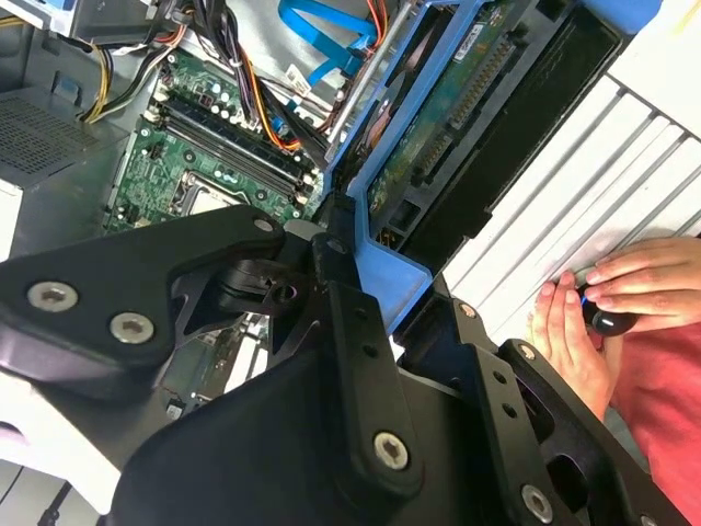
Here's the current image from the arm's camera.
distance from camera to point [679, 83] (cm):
37.7
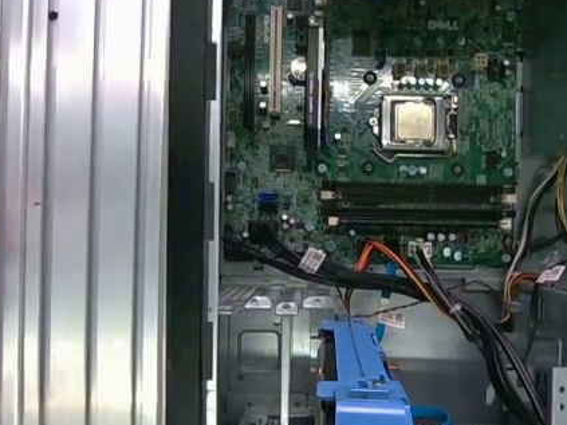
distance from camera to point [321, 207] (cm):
44.0
